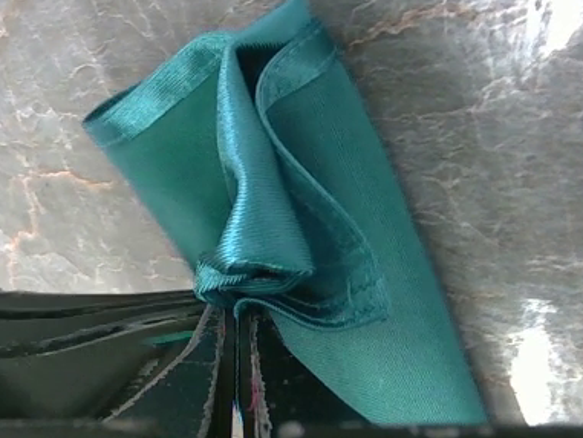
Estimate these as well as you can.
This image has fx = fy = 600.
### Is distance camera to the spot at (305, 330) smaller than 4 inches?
No

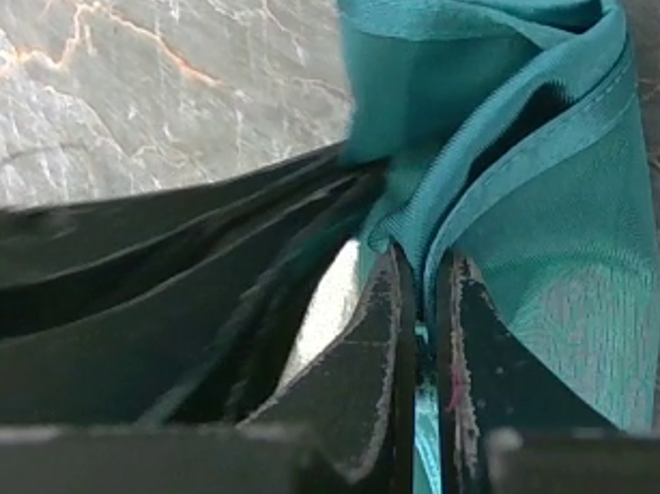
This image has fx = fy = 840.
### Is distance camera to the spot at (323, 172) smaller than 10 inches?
Yes

